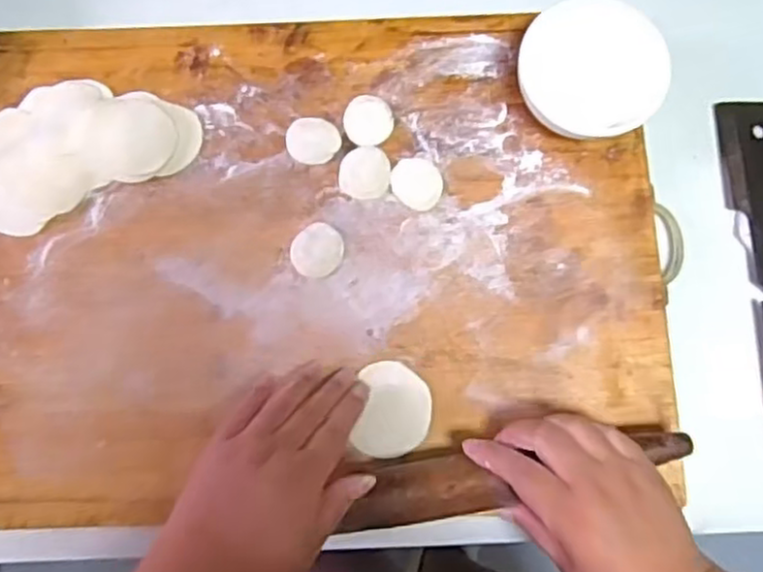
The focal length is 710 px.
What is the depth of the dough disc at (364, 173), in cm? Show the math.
Opposite edges: (364, 146), (364, 200)
Physical size ≈ 3.8 cm
Apparent size = 200 - 146 = 54 px
Distance from the camera = focal length · physical size / apparent size = 710 · 3.8 / 54 = 50.0 cm
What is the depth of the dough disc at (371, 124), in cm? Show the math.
Opposite edges: (342, 120), (394, 120)
Physical size ≈ 3.8 cm
Apparent size = 394 - 342 = 52 px
Distance from the camera = focal length · physical size / apparent size = 710 · 3.8 / 52 = 51.9 cm
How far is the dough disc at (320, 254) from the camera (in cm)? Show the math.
Opposite edges: (316, 222), (316, 279)
Physical size ≈ 4.0 cm
Apparent size = 279 - 222 = 57 px
Distance from the camera = focal length · physical size / apparent size = 710 · 4.0 / 57 = 49.8 cm
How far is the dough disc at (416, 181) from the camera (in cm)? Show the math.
Opposite edges: (416, 157), (416, 211)
Physical size ≈ 3.9 cm
Apparent size = 211 - 157 = 54 px
Distance from the camera = focal length · physical size / apparent size = 710 · 3.9 / 54 = 51.3 cm
